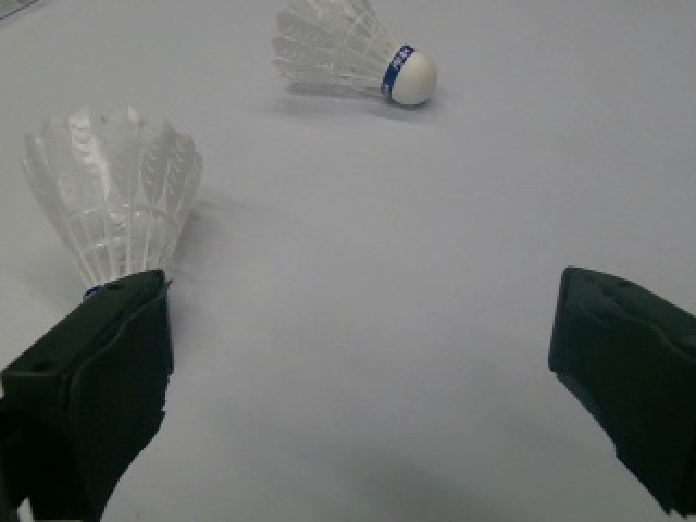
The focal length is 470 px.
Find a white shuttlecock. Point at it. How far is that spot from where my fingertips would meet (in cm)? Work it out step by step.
Where the fingertips would meet: pixel (358, 288), depth ≈ 11.2 cm
White shuttlecock: pixel (336, 48), depth ≈ 23.3 cm
Ahead = object depth − fingertip depth = 23.3 − 11.2 = 12.1 cm
Right of the fingertips ≈ -0.1 cm
Down from the fingertips ≈ -11.1 cm
Total distance = √(ahead² + right² + down²) = √(12.1² + (-0.1)² + (-11.1)²) = 16.4 cm
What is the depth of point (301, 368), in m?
0.153
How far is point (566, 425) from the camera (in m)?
0.135
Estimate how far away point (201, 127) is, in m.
0.250
